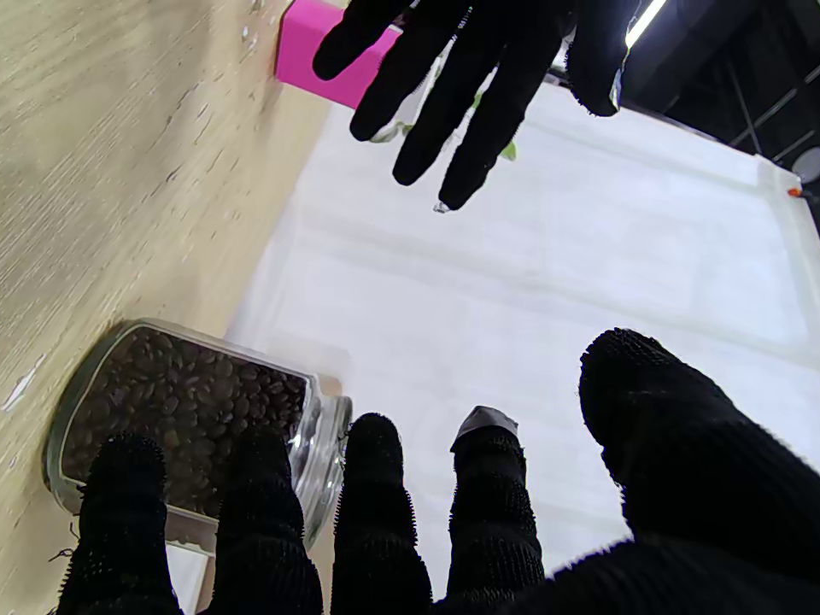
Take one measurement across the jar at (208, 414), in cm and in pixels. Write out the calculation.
Physical span ≈ 11.1 cm
Edge pixels: (169, 542), (230, 343)
Span in the image = √((230 − 169)² + (542 − 343)²) = 208 px
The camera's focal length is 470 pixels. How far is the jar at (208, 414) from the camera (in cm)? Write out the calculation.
Depth = focal length × physical span / span in the image = 470 × 11.1 / 208 = 25.1 cm
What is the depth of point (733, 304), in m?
0.877
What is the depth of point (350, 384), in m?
0.674
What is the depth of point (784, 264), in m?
0.977
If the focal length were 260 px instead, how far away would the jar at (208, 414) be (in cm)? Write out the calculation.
Depth = focal length × physical span / span in the image = 260 × 11.1 / 208 = 13.9 cm
